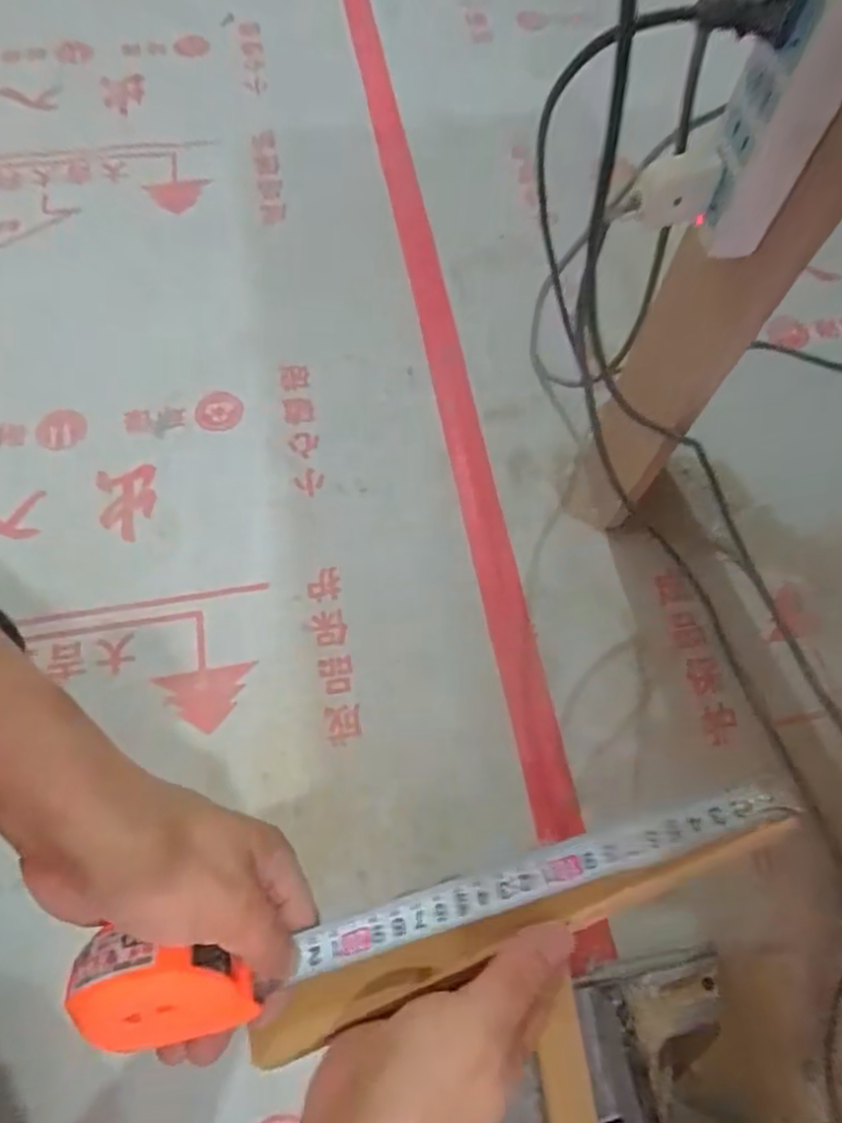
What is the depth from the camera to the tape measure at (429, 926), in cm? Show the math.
Opposite edges: (63, 990), (794, 825)
Physical size across the view ≈ 32.6 cm
Size in pixels = √((794 - 63)² + (990 - 825)²) = 749 px
Focal length ≈ 700 px
Depth = focal length · physical size / size in pixels = 700 · 32.6 / 749 = 30.5 cm
